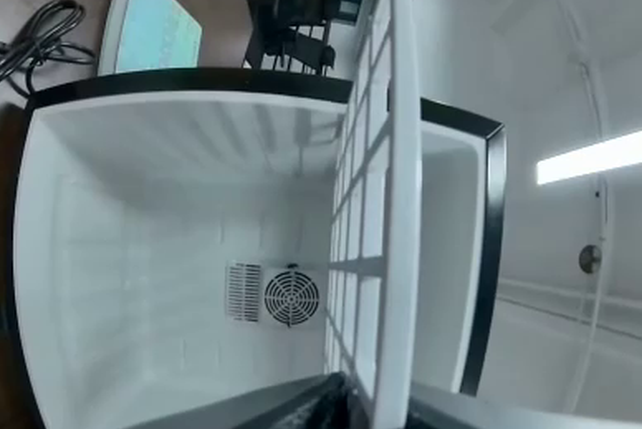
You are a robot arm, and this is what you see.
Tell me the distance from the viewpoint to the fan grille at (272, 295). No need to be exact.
14 in.

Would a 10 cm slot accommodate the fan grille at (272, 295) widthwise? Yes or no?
Yes.

